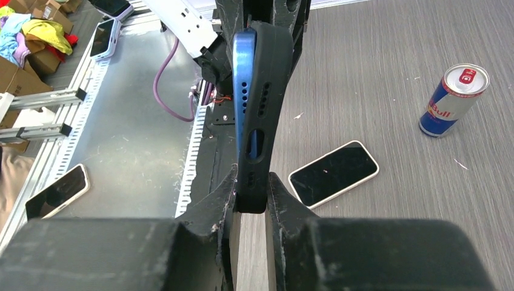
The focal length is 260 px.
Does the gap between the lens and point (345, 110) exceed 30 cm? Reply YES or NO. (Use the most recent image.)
YES

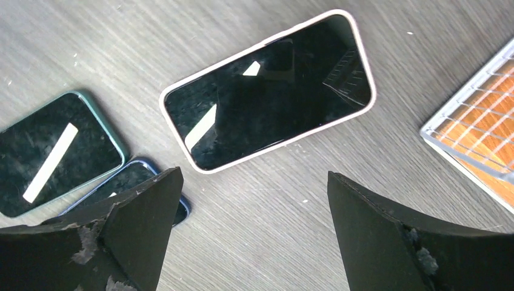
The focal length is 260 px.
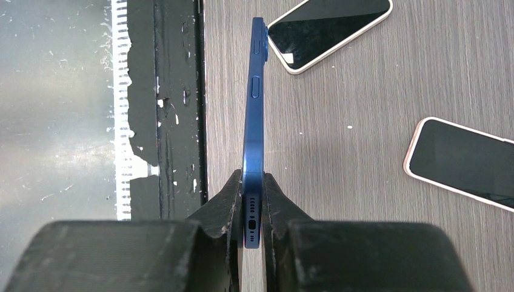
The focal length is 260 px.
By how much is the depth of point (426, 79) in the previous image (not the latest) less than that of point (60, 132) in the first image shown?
48.6 cm

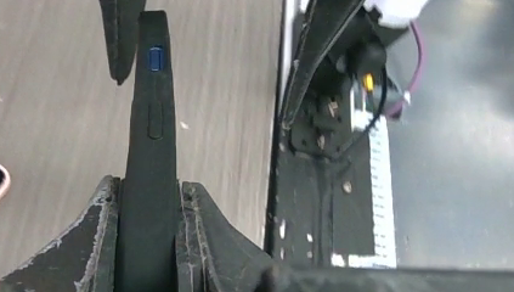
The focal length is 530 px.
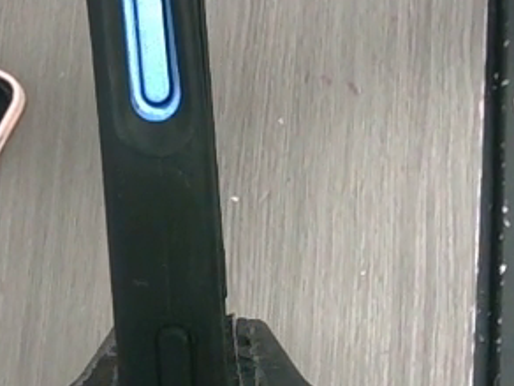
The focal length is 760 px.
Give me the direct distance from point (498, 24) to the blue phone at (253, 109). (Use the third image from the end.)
37.6 cm

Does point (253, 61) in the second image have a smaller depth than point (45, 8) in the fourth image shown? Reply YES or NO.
YES

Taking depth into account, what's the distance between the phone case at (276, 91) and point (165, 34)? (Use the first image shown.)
81.6 cm

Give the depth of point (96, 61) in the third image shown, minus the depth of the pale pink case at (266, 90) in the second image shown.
18.9 cm

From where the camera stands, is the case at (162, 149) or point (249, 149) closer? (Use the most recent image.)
the case at (162, 149)

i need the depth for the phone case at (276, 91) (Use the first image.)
8.7 cm

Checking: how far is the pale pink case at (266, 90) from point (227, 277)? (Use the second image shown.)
19.7 cm

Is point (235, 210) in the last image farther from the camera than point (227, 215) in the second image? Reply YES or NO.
YES

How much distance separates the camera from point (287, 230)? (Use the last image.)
40.7 cm

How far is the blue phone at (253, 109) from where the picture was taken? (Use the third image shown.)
11.3 cm

